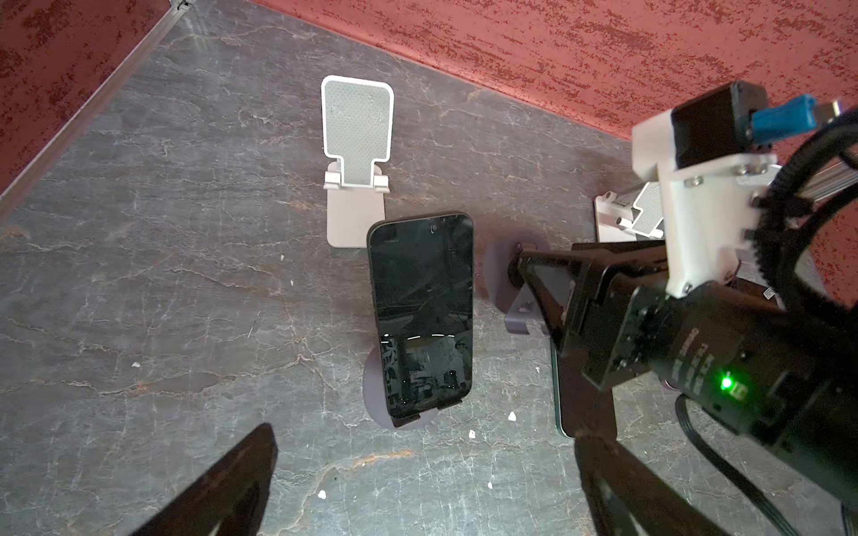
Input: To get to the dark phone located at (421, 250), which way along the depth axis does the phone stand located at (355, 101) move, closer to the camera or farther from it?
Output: Closer.
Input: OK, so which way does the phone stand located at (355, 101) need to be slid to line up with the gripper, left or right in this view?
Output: Right.
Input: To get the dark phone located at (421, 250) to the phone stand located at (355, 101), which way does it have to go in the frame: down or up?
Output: Up.
